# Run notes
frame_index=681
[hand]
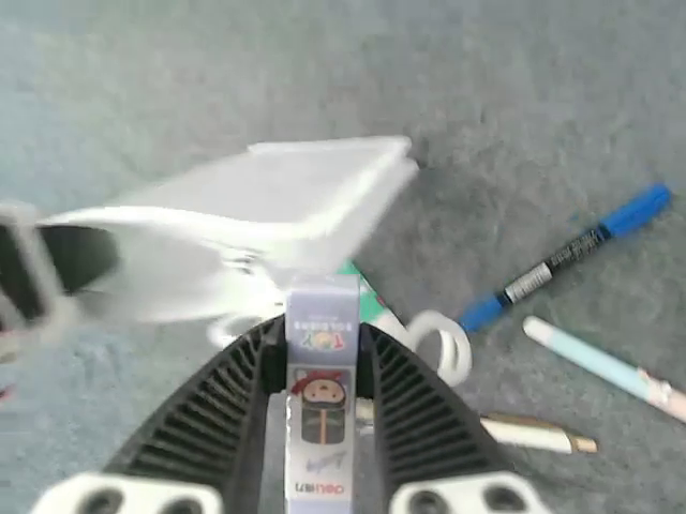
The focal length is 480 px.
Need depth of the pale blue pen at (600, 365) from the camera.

27.4 cm

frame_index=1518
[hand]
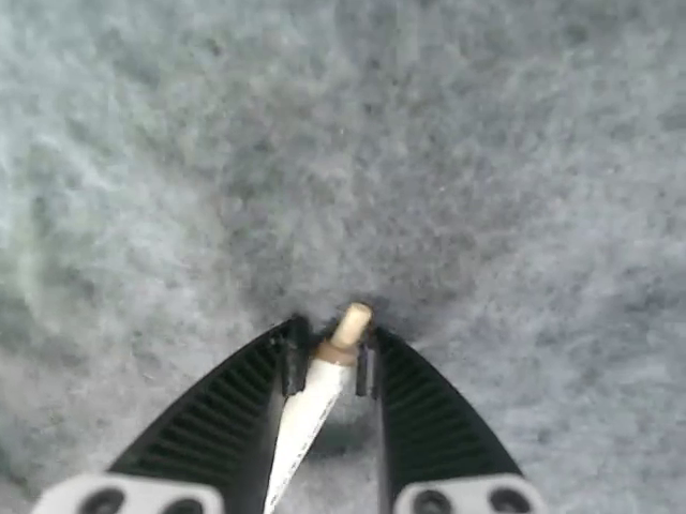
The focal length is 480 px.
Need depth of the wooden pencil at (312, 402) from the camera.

11.3 cm

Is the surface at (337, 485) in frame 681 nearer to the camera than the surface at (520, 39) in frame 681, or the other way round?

The surface at (337, 485) in frame 681

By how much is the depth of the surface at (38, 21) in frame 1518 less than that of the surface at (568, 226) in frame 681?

21.1 cm

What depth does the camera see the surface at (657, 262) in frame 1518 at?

11.2 cm

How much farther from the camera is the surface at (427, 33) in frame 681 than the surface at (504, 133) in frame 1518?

26.5 cm

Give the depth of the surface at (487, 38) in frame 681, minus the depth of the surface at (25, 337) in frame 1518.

23.0 cm

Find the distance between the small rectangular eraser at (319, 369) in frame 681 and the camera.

12.4 cm

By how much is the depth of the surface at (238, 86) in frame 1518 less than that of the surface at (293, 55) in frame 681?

30.3 cm

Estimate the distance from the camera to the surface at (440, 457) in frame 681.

8.7 cm

